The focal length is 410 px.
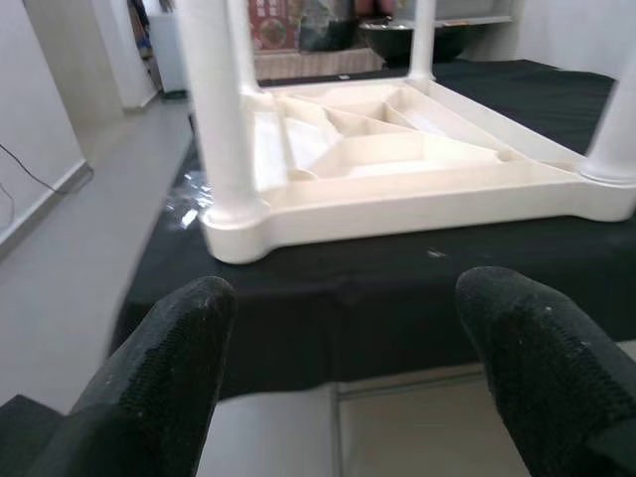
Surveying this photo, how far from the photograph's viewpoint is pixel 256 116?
0.63 meters

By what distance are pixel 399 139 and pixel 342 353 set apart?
27.3 cm

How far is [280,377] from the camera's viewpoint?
298 millimetres

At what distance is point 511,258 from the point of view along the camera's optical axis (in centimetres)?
30.9

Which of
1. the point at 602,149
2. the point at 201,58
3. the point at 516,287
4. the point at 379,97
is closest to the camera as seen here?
the point at 516,287

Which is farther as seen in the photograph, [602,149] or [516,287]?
[602,149]

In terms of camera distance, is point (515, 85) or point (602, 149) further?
point (515, 85)

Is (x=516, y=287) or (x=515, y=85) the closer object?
(x=516, y=287)

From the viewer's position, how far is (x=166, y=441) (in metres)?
0.06

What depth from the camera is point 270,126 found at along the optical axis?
1.849ft

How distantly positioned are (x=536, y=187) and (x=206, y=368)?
330mm

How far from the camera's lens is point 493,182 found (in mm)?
366

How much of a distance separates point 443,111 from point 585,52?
0.53 meters

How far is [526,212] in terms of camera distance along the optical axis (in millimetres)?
345

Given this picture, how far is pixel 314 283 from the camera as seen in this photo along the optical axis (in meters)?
0.30

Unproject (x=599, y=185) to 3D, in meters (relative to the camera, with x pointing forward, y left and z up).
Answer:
(0.329, -0.226, 0.044)

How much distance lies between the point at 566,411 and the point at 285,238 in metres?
0.27

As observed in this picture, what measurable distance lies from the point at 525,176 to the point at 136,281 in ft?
1.13

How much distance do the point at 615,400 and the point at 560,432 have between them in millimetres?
11

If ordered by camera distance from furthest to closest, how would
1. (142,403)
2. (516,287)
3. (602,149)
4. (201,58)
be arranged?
(602,149), (201,58), (516,287), (142,403)

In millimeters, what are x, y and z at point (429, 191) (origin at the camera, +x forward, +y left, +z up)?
(359, -95, 42)

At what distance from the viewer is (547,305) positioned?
0.07 m

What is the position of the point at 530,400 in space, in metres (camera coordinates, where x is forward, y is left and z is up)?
(0.071, -0.037, -0.029)
